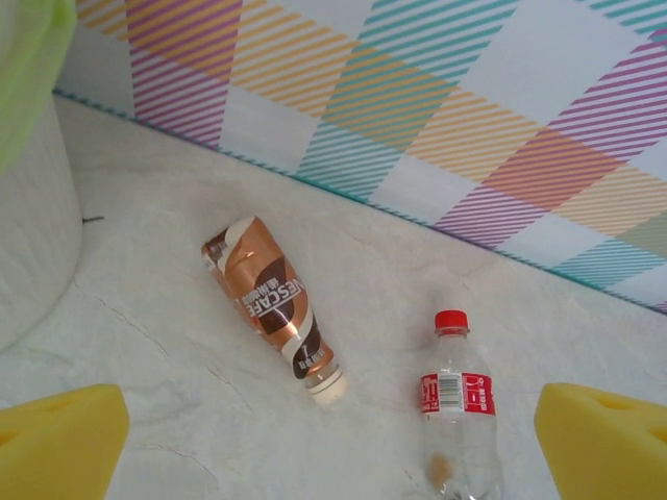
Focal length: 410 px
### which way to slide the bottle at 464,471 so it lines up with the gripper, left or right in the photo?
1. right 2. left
2.

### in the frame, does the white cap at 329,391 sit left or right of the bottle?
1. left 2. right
1.

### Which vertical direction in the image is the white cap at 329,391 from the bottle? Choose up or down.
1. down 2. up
2.

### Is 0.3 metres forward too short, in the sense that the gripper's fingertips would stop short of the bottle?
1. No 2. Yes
1.

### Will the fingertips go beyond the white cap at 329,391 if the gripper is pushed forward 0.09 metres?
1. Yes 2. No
2.

